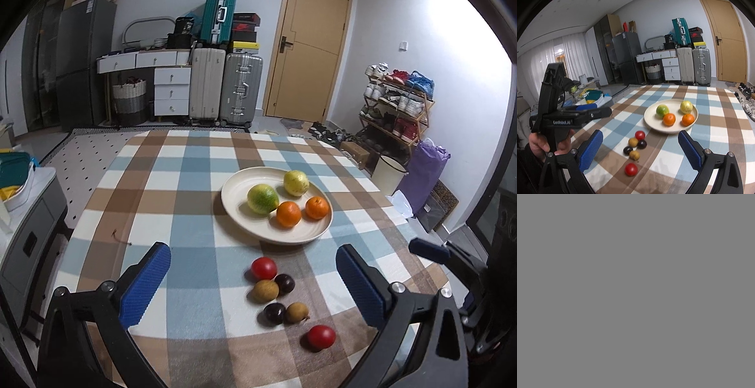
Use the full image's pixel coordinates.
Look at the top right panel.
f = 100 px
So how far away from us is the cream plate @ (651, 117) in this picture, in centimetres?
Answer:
35.7 centimetres.
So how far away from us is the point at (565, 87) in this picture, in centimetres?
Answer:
156.4 centimetres.
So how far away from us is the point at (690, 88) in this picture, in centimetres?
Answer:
53.0 centimetres.
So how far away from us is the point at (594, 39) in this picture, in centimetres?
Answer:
269.8 centimetres.
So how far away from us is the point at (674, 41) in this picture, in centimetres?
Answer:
164.7 centimetres.
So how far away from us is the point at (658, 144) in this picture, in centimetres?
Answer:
23.7 centimetres.
